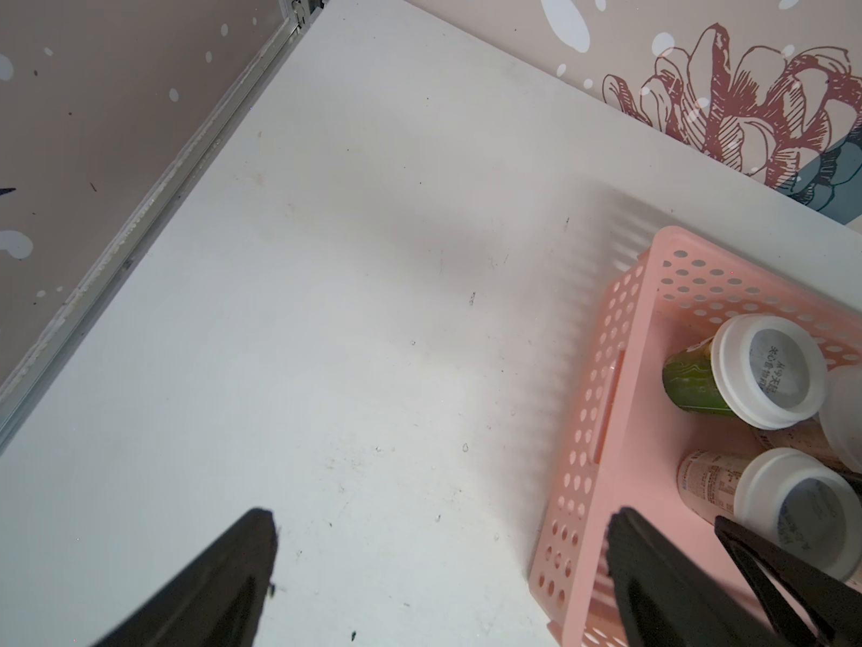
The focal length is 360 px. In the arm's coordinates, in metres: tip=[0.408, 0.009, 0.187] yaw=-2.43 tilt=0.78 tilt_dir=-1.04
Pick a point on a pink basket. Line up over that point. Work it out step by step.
Pink basket: at (709, 281)
Where the gripper would land: (400, 466)
Error right in the picture ≈ 0.223 m
Error up in the picture ≈ 0.123 m
Picture right, in the arm's axes = (cos(yaw), sin(yaw)) = (cos(-2.43), sin(-2.43)) = (-0.757, -0.653)
Picture up, in the arm's axes = (-sin(yaw), cos(yaw)) = (0.653, -0.757)
Move = error right × picture right + error up × picture up = 0.223 × (-0.757, -0.653) + 0.123 × (0.653, -0.757) = (-0.088, -0.239) m
Target = tip + move = (0.408, 0.009) + (-0.088, -0.239) = (0.320, -0.230) m
Distance to move = √((-0.088)² + (-0.239)²) = 0.255 m
Lined up to begin with (within 0.02 m)? 0.255 ≥ 0.02, so no
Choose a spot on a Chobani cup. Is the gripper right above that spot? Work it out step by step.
Chobani cup: at (777, 493)
Where the gripper would land: (400, 466)
Error right in the picture ≈ 0.199 m
Error up in the picture ≈ -0.008 m
Picture right, in the arm's axes = (cos(yaw), sin(yaw)) = (cos(-2.43), sin(-2.43)) = (-0.757, -0.653)
Picture up, in the arm's axes = (-sin(yaw), cos(yaw)) = (0.653, -0.757)
Move = error right × picture right + error up × picture up = 0.199 × (-0.757, -0.653) + (-0.008) × (0.653, -0.757) = (-0.156, -0.124) m
Target = tip + move = (0.408, 0.009) + (-0.156, -0.124) = (0.252, -0.115) m
Distance to move = √((-0.156)² + (-0.124)²) = 0.199 m
Lined up (within 0.02 m)? 0.199 ≥ 0.02, so no
